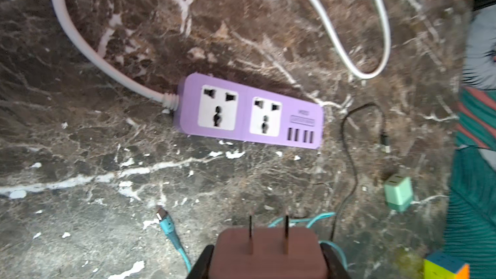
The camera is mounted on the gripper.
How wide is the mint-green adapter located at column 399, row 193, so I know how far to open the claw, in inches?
1.9 in
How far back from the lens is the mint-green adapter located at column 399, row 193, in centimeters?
36.4 cm
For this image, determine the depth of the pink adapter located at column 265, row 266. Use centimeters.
7.5 cm
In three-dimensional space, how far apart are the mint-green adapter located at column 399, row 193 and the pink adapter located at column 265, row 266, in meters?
0.366 m
